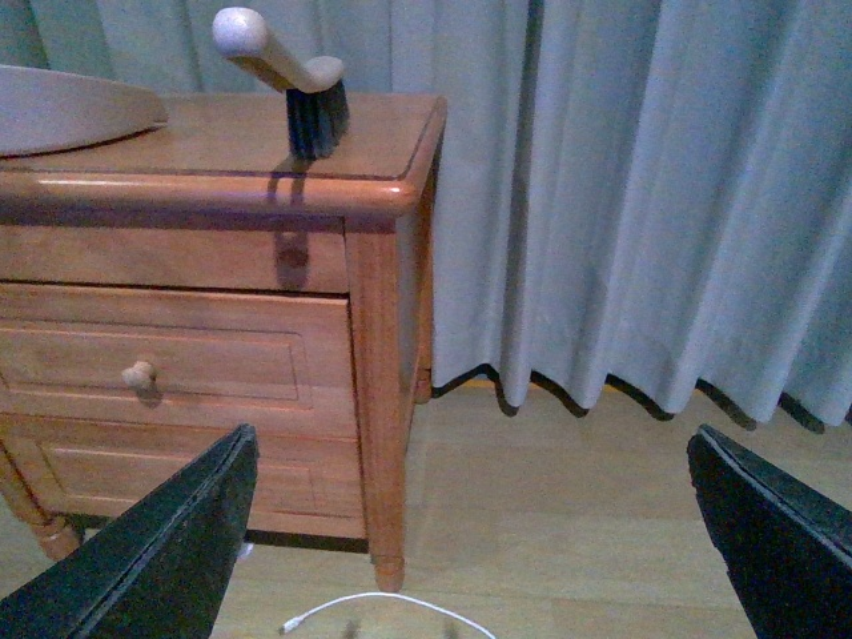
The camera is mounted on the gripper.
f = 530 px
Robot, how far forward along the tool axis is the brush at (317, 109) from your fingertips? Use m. 0.357 m.
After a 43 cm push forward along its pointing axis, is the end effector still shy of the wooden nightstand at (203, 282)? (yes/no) No.
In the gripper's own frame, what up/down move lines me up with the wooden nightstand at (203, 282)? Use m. Down by 0.112 m.
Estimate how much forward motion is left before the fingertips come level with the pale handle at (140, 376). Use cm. 29.8 cm.
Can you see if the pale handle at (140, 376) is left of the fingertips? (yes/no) Yes.
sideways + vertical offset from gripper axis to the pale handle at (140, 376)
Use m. Left by 0.258 m, down by 0.198 m.
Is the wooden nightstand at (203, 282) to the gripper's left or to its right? Left.
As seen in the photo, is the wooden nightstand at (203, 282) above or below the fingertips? Above.
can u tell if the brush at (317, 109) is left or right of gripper Left.
